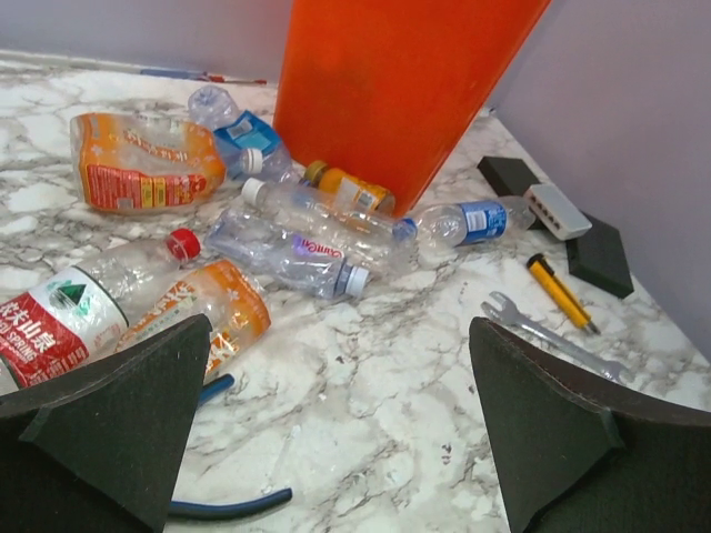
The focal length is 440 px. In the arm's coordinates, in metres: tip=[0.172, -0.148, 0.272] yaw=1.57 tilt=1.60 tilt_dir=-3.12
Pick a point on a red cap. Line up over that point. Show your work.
Red cap: at (183, 243)
Going straight down, the gripper lands at: (235, 505)
Error right in the picture ≈ -0.094 m
Error up in the picture ≈ 0.212 m
Picture right, in the arm's axes = (cos(yaw), sin(yaw)) = (cos(1.57), sin(1.57)) = (0.001, 1.000)
Picture up, in the arm's axes = (-sin(yaw), cos(yaw)) = (-1.000, 0.001)
Move = error right × picture right + error up × picture up = -0.094 × (0.001, 1.000) + 0.212 × (-1.000, 0.001) = (-0.212, -0.094) m
New position = tip + move = (0.172, -0.148) + (-0.212, -0.094) = (-0.040, -0.242) m
Distance to move = √((-0.212)² + (-0.094)²) = 0.232 m
Already lined up (within 0.02 m)? 0.232 ≥ 0.02, so no
